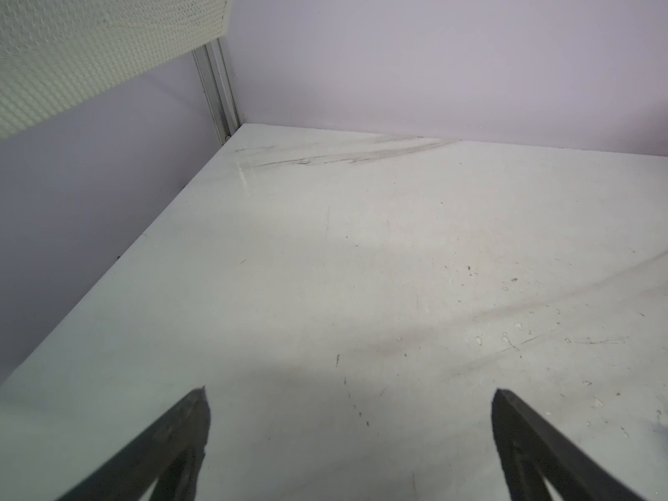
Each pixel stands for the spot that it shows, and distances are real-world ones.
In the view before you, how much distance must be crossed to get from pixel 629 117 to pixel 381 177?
0.34m

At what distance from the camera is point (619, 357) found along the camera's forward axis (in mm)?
172

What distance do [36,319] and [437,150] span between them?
1.371 feet

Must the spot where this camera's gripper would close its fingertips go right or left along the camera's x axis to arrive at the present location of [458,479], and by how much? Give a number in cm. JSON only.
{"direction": "right", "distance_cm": 5.8}

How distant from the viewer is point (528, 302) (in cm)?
20.3

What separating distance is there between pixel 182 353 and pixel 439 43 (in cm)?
40.9

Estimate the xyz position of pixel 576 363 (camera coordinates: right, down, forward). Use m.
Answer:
(0.158, 0.068, 0.172)

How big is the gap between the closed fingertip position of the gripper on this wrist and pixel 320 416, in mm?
82

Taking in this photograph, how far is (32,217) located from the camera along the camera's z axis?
0.760 feet

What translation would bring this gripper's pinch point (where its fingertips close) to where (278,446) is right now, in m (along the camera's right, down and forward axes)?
(-0.036, 0.050, 0.063)

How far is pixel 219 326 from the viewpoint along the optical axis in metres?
0.21

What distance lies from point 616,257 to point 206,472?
0.33 metres

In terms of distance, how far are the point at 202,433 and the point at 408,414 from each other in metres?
0.11

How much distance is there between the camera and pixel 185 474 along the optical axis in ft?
0.28

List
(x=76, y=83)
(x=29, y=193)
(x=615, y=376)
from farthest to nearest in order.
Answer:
1. (x=29, y=193)
2. (x=615, y=376)
3. (x=76, y=83)

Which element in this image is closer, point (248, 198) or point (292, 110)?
point (248, 198)

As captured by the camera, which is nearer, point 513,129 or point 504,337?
point 504,337

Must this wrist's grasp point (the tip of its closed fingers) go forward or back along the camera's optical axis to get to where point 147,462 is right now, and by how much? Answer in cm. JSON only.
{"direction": "back", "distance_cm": 2.3}

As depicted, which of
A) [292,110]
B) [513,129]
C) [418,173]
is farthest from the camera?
[292,110]

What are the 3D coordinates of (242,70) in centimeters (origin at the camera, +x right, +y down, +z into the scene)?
(-13.1, -24.4, 41.8)

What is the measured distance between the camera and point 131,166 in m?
0.30

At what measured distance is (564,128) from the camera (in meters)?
0.36

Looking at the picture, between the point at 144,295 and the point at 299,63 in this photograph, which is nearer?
the point at 144,295

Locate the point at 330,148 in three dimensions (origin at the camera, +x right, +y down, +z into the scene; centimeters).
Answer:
(-0.3, -12.5, 37.2)

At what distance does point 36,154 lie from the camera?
0.23 metres

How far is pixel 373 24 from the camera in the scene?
1.128 feet

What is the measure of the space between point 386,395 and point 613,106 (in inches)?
17.55
